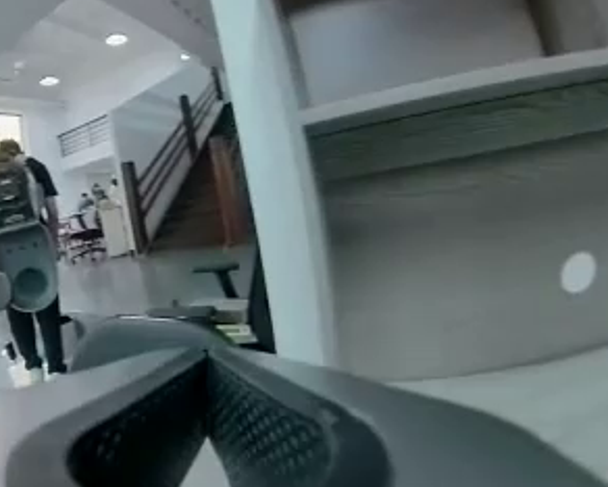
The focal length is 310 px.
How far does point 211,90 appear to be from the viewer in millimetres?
5855

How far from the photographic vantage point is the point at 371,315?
0.417 metres

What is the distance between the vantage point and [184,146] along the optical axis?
4707mm

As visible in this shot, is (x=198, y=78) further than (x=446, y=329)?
Yes

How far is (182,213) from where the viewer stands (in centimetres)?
416.3

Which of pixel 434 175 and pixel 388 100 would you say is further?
pixel 434 175

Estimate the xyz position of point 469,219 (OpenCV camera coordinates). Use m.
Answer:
(0.193, -0.024, 0.369)

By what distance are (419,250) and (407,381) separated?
17.3cm

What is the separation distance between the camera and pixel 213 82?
6028mm

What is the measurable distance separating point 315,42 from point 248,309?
830 mm

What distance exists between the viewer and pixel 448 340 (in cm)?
40.9

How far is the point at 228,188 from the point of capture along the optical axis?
3.223 metres

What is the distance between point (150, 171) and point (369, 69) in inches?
165.70

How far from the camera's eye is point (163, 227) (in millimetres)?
3981

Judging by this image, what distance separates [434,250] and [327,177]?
0.499 ft

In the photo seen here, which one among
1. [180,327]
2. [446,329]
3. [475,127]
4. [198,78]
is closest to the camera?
[475,127]

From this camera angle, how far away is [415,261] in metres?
0.391

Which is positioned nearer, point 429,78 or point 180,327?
point 429,78

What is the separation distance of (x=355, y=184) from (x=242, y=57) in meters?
0.212

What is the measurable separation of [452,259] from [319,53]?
0.289 meters

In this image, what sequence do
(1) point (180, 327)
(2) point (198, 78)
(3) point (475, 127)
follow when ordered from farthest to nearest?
(2) point (198, 78) > (1) point (180, 327) > (3) point (475, 127)

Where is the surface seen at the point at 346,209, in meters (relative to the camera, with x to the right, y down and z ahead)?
(0.052, -0.040, 0.388)

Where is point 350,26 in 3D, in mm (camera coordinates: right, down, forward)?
(68, -251, 331)
